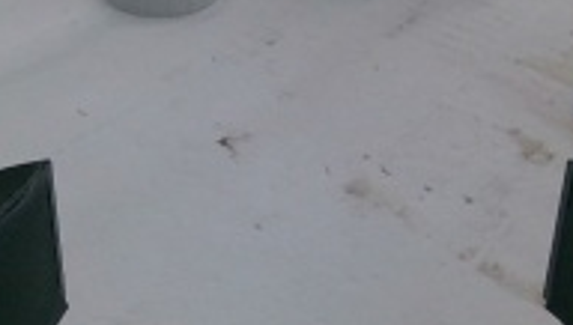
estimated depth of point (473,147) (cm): 25
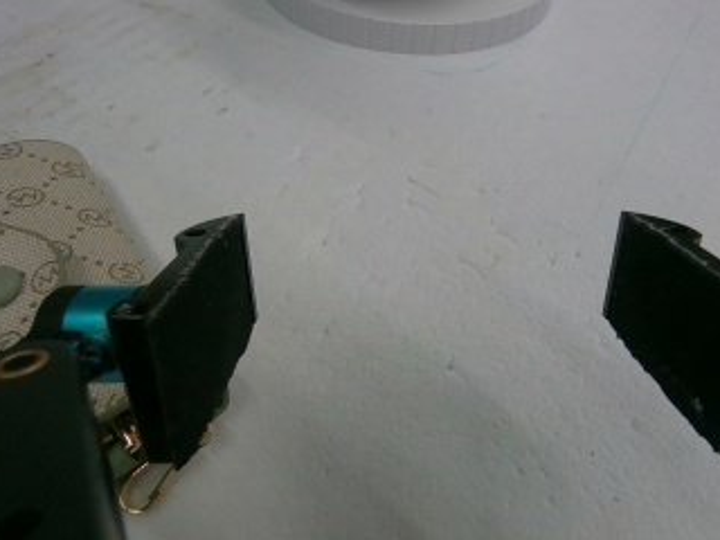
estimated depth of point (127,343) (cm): 7
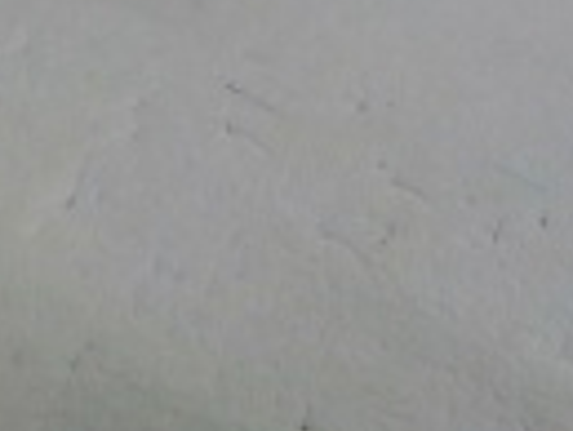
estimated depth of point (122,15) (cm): 20
